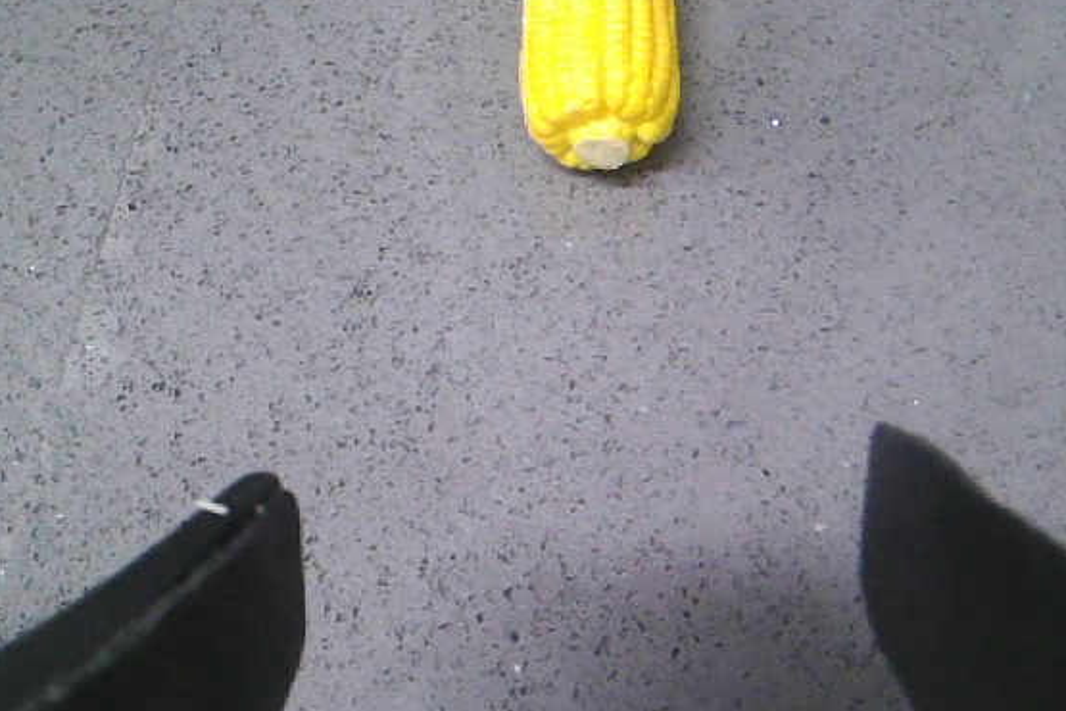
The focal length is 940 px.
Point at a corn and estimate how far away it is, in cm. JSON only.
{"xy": [600, 47], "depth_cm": 29.4}
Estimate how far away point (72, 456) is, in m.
0.27
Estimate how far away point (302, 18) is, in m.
0.35
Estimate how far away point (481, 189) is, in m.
0.32
